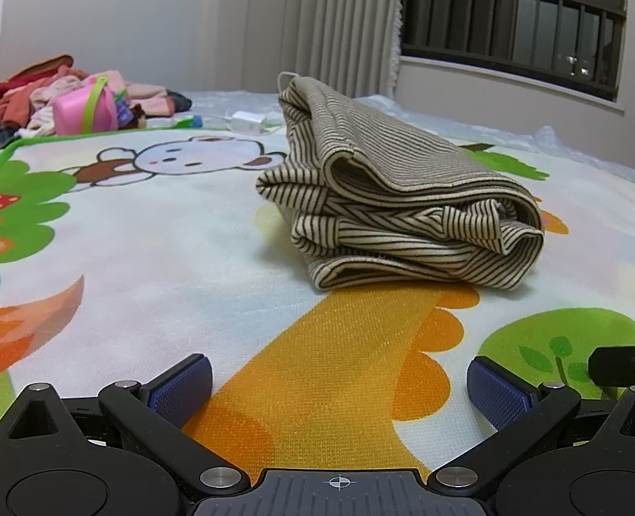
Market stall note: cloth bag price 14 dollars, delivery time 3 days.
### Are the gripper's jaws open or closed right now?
They are open.

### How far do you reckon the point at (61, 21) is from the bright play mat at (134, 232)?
~55.7 inches

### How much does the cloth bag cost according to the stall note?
The cloth bag costs 14 dollars.

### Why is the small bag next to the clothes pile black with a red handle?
It's actually pink with a green handle.

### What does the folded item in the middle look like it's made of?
It seems to be made of woven cloth.

